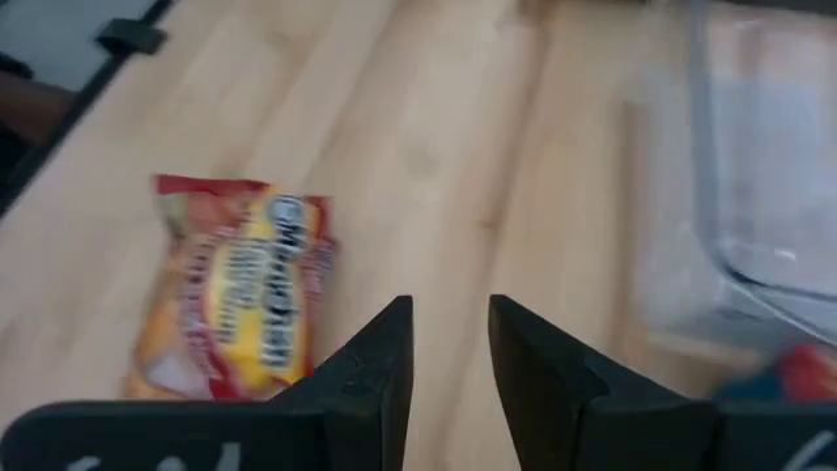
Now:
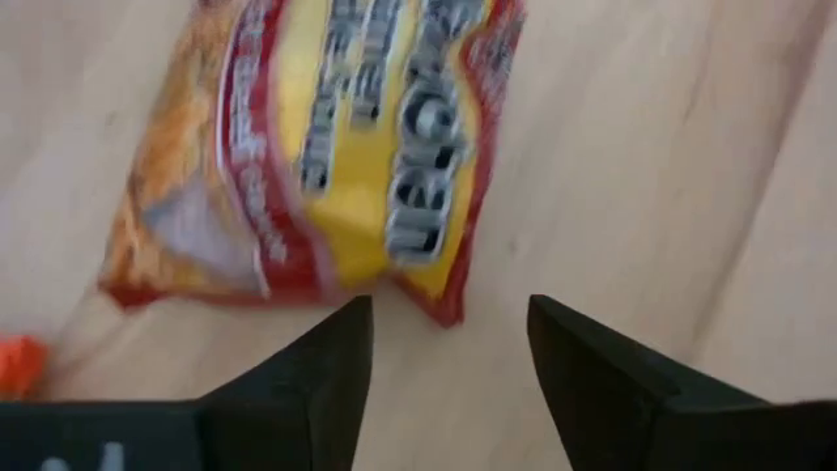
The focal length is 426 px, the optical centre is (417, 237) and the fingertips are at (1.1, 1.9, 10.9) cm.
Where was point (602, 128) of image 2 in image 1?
[393, 279]
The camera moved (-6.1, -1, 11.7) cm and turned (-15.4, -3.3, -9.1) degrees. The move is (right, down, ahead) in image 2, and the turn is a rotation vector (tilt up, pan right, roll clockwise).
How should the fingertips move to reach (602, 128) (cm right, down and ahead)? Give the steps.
In image 1: (393, 279)
Lens distortion: small
Corrected for the turn = (393, 279) rotated by (15.4, 3.3, 9.1) degrees = (420, 162)
Disparity in x = 420 - 602 = -182 px
Pixels from centre = 420 - 417 = 3 px
Depth = (focal length * move right - pixels from centre * move ahead) / disparity = (426 * (-6.1) - 3 * 11.7) / (-182) = (-2598.6 - 35.1) / (-182) = -2633.7 / (-182) = 14.5 cm
Right of the camera = (x - centre x) * depth / focal length = (602 - 417) * 14.5 / 426 = 6.3 cm
Down from the camera = (y - centre y) * depth / focal length = (128 - 237) * 14.5 / 426 = -3.7 cm
From the fingertips = (right, down, depth) - fingertips = (6.3, -3.7, 14.5) - (1.1, 1.9, 10.9) = (5.2, -5.6, 3.6) cm
Between the fingers? no
